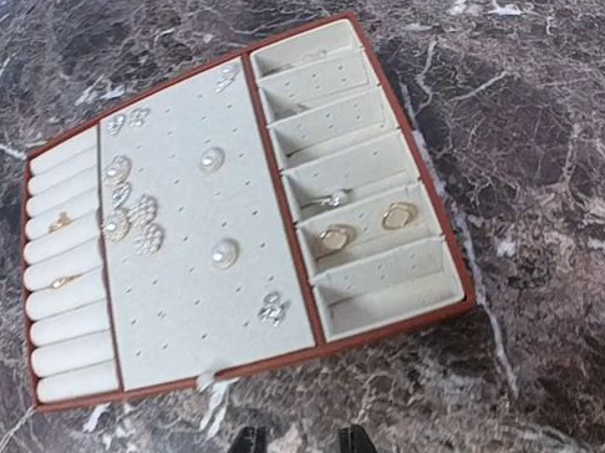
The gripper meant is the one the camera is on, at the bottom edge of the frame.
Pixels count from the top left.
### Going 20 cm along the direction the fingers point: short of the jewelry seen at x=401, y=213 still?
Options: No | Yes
No

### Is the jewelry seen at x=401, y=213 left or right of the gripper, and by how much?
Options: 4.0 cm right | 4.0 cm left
4.0 cm right

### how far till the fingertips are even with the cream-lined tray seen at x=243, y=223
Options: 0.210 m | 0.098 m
0.098 m

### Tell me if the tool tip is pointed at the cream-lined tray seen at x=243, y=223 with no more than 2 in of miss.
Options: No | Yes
Yes

